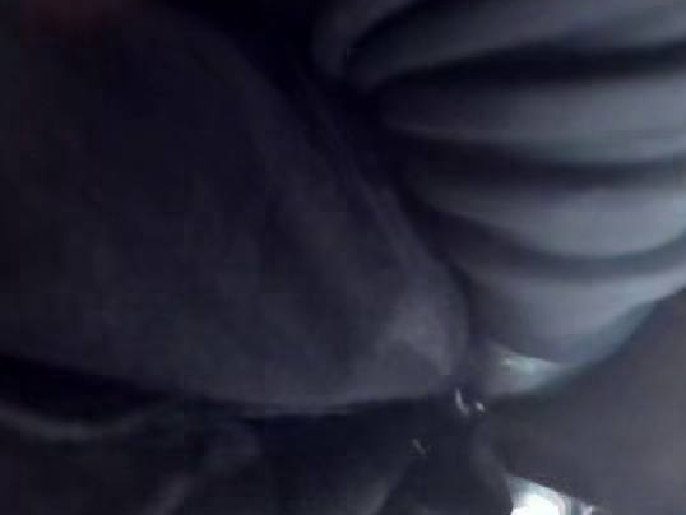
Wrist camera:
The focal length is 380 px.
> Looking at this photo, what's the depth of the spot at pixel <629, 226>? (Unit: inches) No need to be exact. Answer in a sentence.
Relative to the camera, the spot at pixel <629, 226> sits at a depth of 3 in.
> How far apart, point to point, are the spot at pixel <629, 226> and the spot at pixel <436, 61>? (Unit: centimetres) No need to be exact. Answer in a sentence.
The segment joining the spot at pixel <629, 226> and the spot at pixel <436, 61> has a length of 5 cm.
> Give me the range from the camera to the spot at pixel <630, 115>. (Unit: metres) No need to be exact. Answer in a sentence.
The distance between the lens and the spot at pixel <630, 115> is 0.05 m.
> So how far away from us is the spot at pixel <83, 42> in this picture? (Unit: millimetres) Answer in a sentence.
Relative to the camera, the spot at pixel <83, 42> sits at a depth of 65 mm.
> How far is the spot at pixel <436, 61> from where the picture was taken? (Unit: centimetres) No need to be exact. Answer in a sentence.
Looking through the camera, the spot at pixel <436, 61> is about 5 cm away.
